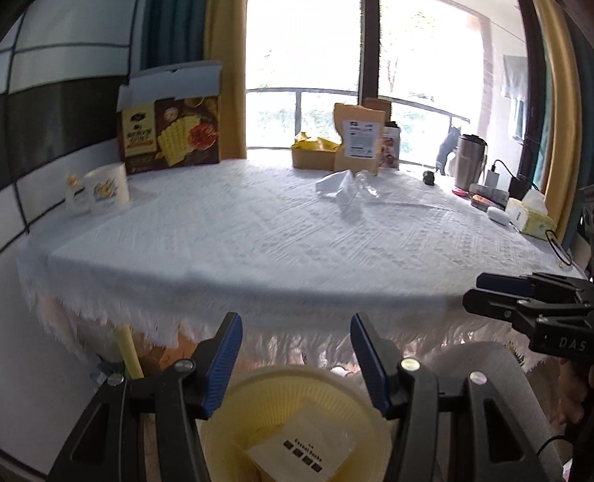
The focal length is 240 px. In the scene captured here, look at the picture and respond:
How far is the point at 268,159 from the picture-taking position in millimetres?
743

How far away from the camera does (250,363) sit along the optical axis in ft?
0.92

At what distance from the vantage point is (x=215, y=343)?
90 mm

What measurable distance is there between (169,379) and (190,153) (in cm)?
71.7

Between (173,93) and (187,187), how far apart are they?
1.251 feet

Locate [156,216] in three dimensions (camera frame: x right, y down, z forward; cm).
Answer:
(-23.4, -4.4, 35.8)

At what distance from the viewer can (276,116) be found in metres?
2.20

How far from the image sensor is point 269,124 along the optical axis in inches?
88.57

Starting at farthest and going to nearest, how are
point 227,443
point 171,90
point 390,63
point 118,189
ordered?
point 390,63 > point 171,90 > point 118,189 > point 227,443

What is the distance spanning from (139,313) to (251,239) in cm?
17.8

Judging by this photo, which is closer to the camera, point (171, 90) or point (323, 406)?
point (323, 406)

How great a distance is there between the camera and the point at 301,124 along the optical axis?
2.21 m

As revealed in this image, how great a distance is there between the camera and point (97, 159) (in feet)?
1.87

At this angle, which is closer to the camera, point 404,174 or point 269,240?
point 269,240

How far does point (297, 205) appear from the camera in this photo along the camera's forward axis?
40.7 cm

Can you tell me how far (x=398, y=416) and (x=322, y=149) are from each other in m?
0.66

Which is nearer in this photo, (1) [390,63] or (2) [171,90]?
(2) [171,90]

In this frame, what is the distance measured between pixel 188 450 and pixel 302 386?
294 millimetres

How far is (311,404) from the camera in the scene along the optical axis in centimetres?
29.8

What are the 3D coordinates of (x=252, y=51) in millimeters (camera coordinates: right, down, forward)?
(-442, -1954, 1914)

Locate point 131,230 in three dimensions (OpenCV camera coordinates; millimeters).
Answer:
(-255, -20, 315)

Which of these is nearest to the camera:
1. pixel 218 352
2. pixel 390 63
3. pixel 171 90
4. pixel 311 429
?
pixel 218 352

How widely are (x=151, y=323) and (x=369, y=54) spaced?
0.99 metres
